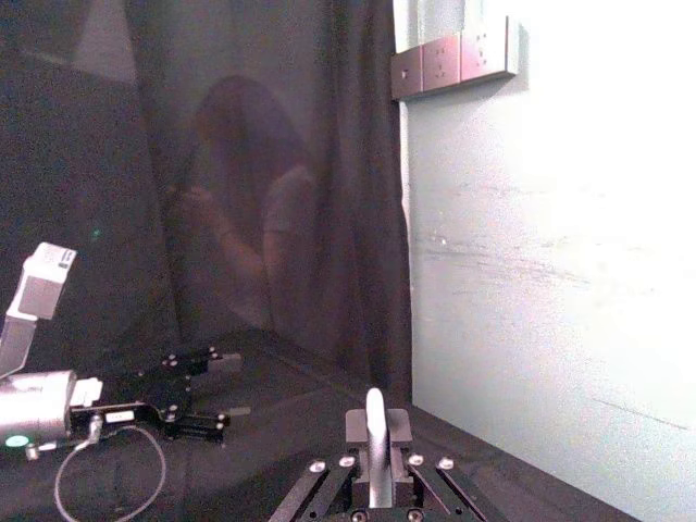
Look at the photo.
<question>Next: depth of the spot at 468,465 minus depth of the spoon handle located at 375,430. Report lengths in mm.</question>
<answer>The gap is 306 mm.</answer>
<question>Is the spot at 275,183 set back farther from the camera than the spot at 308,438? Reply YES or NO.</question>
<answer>YES</answer>
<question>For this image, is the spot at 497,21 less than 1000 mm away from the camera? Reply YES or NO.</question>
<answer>YES</answer>
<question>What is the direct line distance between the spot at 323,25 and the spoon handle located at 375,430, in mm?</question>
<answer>About 854 mm, straight-line.</answer>
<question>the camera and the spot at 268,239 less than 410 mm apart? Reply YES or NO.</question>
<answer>NO</answer>
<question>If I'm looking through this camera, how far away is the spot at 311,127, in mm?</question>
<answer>Roughly 857 mm from the viewpoint.</answer>
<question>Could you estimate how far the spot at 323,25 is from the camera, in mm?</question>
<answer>That's 824 mm.</answer>
